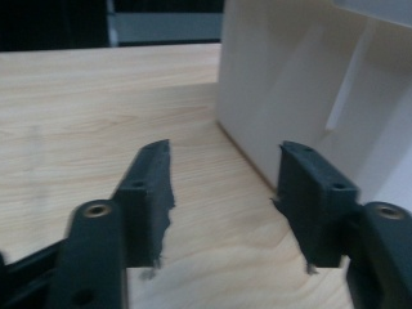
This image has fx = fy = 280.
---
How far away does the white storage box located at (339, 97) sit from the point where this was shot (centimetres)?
13.2 cm
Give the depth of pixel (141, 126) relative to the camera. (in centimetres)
24.6 cm
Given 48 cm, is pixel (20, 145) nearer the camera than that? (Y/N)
Y
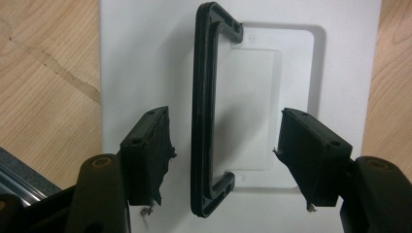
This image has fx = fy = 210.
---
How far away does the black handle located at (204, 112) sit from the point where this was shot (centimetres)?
9.8 cm
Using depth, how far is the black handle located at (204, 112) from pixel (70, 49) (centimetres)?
12.9 cm
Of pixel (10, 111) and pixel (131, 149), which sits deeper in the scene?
pixel (10, 111)
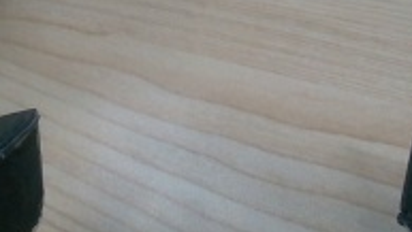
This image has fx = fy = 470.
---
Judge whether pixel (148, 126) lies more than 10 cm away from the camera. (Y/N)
Y
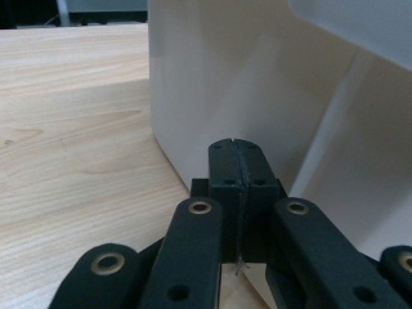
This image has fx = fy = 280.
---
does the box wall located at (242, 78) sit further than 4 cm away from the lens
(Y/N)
Y
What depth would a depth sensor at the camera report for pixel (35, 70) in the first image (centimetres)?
32.2 cm
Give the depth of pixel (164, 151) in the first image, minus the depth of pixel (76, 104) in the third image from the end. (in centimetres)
-6.4 cm
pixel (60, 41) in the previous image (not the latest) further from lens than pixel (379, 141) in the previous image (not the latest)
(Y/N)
Y
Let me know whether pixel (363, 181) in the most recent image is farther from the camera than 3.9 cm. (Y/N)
Y
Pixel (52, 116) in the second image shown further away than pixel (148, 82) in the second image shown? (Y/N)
Y
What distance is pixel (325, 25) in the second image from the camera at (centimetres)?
13.6 cm
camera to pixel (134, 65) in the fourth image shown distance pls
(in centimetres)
29.0 cm
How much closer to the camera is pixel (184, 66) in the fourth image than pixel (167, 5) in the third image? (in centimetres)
5.4 cm
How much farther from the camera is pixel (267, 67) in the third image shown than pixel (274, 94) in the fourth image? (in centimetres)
7.8 cm
